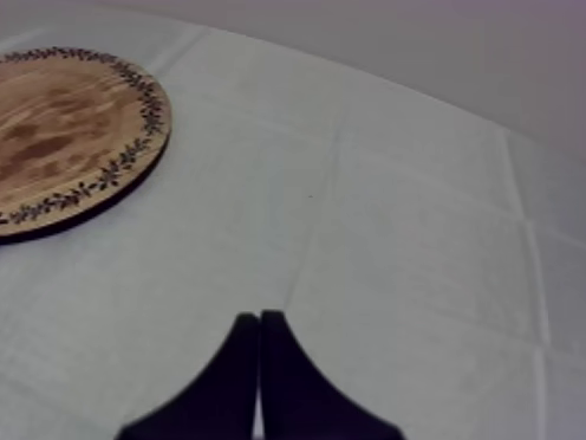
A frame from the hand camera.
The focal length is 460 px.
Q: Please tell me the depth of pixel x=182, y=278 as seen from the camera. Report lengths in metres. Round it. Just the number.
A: 0.31
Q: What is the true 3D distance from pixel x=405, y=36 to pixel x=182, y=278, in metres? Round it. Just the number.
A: 0.45
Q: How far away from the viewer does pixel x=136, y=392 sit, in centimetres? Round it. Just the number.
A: 24
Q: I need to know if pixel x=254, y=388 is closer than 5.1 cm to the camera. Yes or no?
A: no
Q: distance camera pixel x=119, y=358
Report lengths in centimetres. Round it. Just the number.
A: 26
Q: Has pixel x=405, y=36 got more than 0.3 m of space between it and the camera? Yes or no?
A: yes
